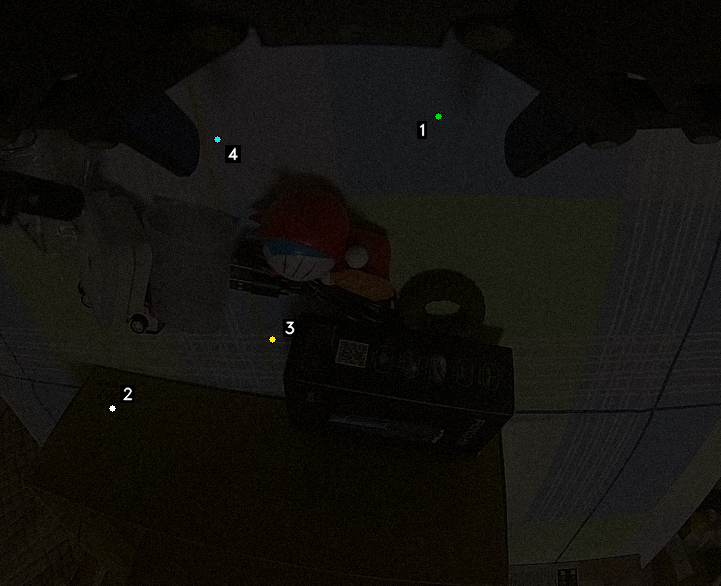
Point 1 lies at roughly 0.21 m from the camera.
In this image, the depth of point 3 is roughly 0.31 m.
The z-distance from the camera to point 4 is 0.23 m.
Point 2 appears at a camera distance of 0.32 m.
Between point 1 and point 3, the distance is 0.18 m.
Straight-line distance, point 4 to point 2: 0.23 m.
